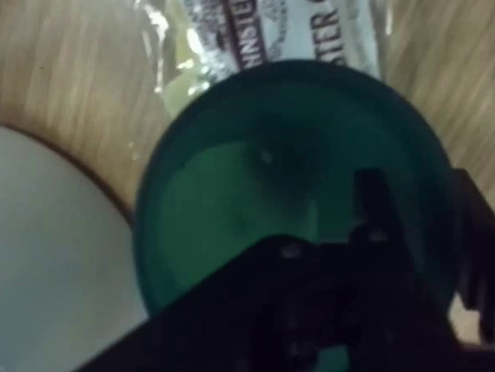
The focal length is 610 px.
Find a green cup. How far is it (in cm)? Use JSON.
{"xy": [302, 122], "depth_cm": 15.6}
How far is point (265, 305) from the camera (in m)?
0.105
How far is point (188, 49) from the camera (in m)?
0.205
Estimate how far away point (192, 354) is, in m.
0.091
